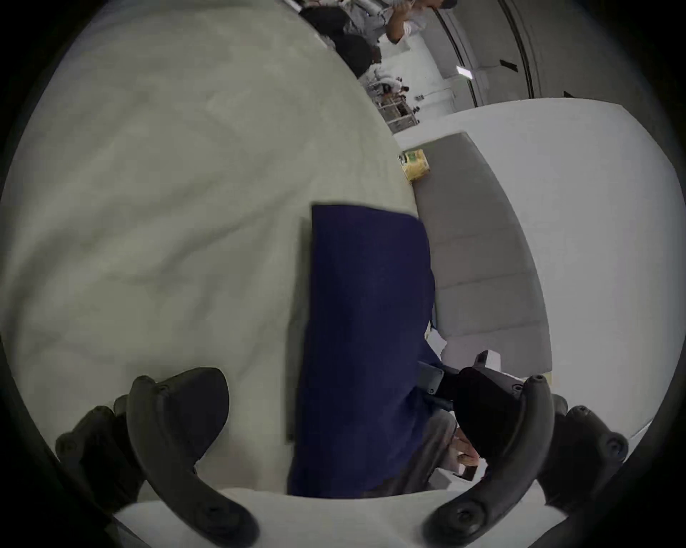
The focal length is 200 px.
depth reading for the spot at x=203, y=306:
7.8 centimeters.
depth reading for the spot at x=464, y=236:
60.9 centimeters.
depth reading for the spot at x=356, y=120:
34.2 centimeters.
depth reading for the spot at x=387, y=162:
47.9 centimeters.
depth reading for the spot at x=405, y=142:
112.8 centimeters.
